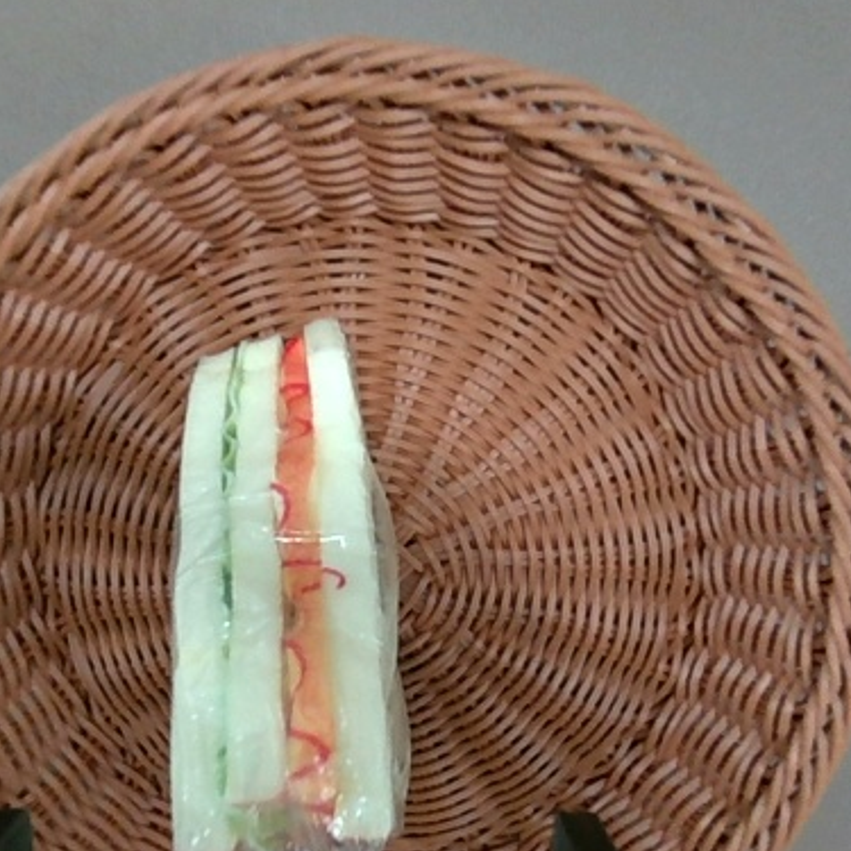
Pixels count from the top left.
What is the up/down distance the TCP must travel in the tool frame to align with the basket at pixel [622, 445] in inches?
Answer: up: 2.5
How far is the basket displaced sideways from the gripper fingers in inches?
Answer: right: 3.7
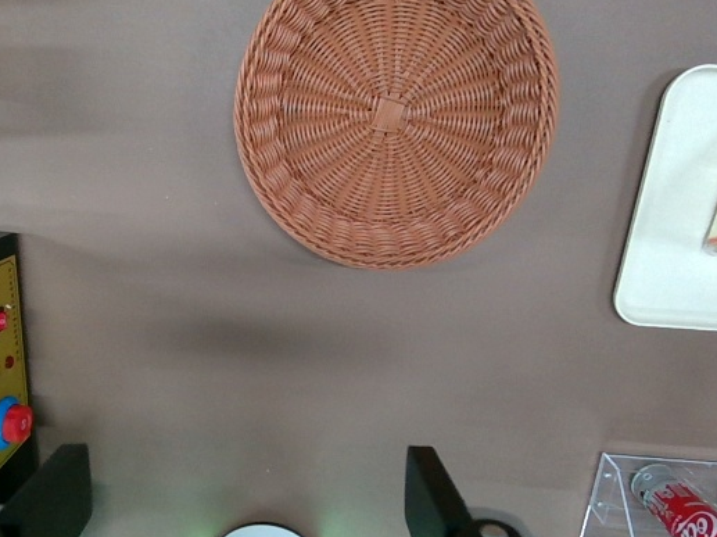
What is the up/down distance the TCP must travel in the tool frame to align with the basket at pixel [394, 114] in inches?
Answer: up: 6.1
How far is the basket displaced sideways from the gripper fingers in inches?
Answer: right: 4.6
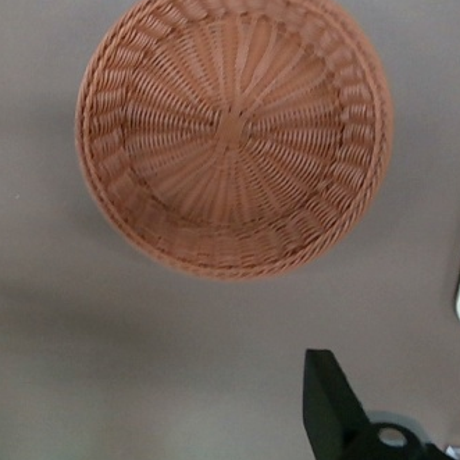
What is the up/down distance the TCP must travel in the tool frame to align with the basket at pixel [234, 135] in inches?
Answer: up: 1.5
How far is the basket displaced sideways from the gripper fingers in inches?
Answer: right: 2.3
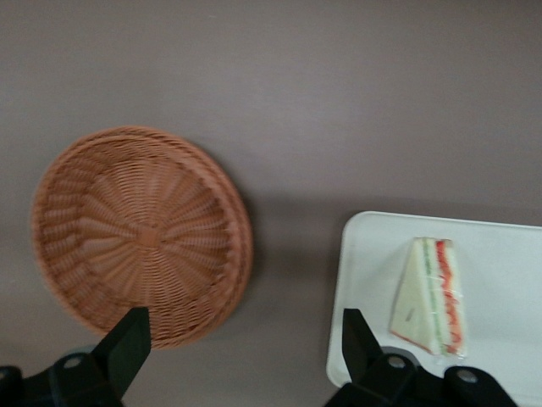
How far is the basket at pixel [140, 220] displaced sideways from the gripper fingers in inches?
Answer: left: 6.7
